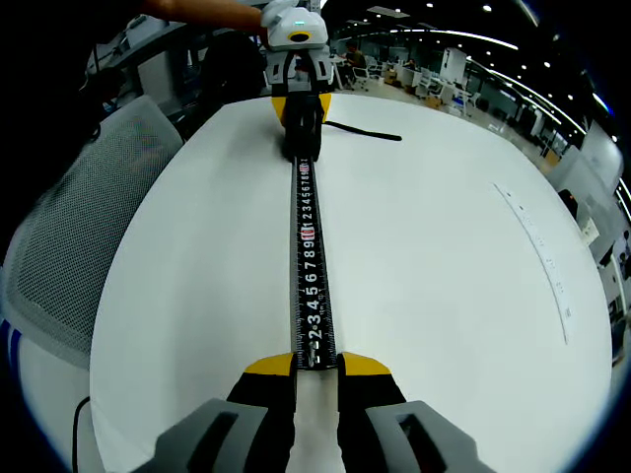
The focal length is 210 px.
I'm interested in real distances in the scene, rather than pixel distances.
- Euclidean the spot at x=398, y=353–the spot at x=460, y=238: 14.2 centimetres.
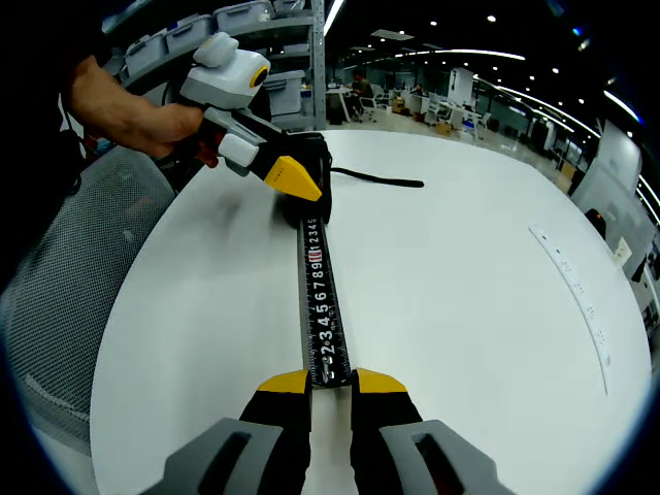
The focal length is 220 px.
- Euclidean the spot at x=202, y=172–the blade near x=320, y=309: 40.4 centimetres.
